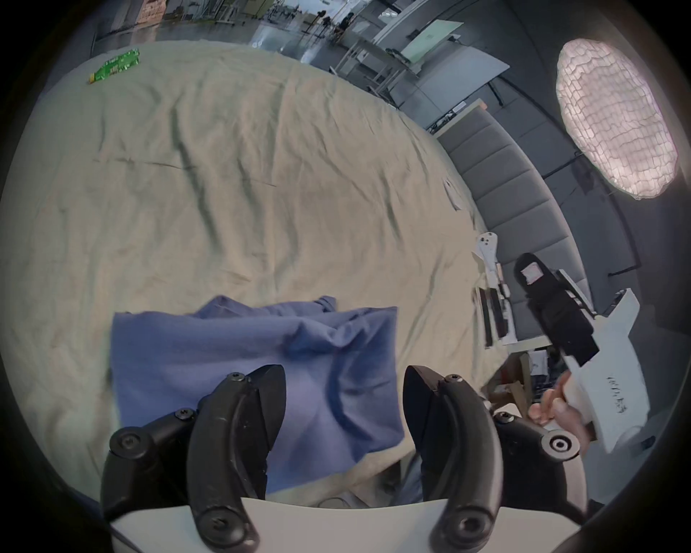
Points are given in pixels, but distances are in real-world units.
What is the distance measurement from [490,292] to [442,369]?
0.389 m

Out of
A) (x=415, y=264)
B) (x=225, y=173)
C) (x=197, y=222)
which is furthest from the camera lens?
(x=415, y=264)

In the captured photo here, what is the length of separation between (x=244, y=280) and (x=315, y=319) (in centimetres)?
7.7

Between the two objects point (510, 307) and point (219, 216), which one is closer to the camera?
point (219, 216)

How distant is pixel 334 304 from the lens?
224 mm

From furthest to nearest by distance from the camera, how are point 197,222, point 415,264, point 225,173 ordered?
1. point 415,264
2. point 225,173
3. point 197,222

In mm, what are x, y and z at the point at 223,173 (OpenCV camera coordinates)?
(-145, -124, 196)

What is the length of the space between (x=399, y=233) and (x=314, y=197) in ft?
0.537

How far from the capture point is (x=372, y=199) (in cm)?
33.8

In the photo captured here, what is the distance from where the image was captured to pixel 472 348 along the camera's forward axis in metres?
0.376

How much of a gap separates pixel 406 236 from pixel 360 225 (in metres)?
0.108

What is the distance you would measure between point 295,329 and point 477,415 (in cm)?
15.6

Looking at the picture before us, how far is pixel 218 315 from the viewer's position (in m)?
0.148

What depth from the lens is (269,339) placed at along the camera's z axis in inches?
6.51

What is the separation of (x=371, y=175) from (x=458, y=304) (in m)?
0.320

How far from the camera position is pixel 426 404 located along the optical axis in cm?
7.8

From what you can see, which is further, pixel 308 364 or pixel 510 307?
pixel 510 307

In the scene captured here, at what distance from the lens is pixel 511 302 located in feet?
2.065

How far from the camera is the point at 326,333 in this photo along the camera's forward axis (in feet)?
0.624

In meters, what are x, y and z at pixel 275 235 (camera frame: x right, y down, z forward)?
(-0.076, -0.046, 0.213)

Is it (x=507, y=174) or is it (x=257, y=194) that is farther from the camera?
(x=507, y=174)

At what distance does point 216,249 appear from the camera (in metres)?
0.172

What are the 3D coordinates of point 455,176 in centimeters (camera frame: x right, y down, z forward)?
(48.9, -45.2, 76.1)
